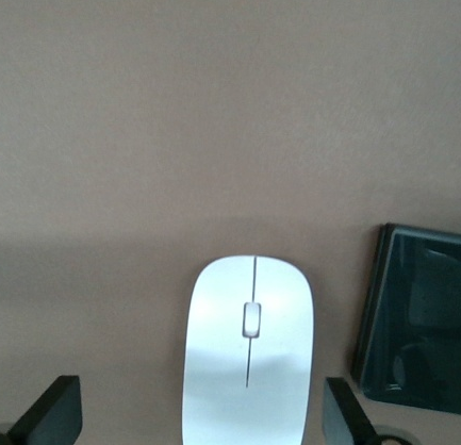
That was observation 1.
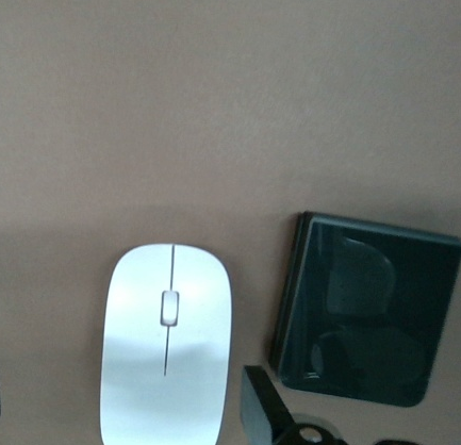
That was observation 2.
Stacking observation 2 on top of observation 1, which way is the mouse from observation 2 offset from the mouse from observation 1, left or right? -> Left
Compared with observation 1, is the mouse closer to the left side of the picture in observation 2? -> Yes
